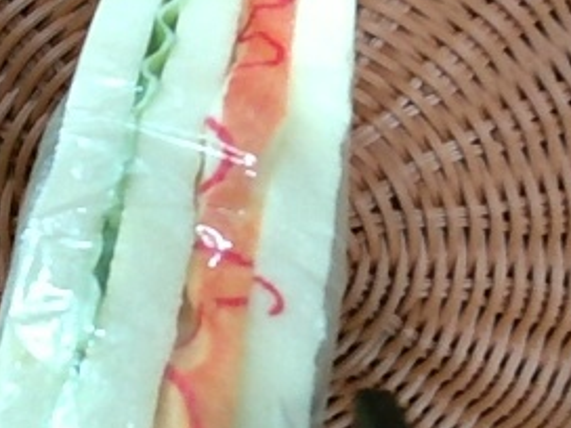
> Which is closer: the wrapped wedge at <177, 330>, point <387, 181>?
The wrapped wedge at <177, 330> is in front.
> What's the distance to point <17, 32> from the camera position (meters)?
Its depth is about 0.190 meters.
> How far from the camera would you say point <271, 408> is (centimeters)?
It's roughly 12.4 centimeters from the lens.
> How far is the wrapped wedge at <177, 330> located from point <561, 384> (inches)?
5.4 inches or so.
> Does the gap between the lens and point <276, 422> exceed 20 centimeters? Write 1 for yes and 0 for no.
0
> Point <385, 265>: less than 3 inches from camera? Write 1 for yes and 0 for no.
0
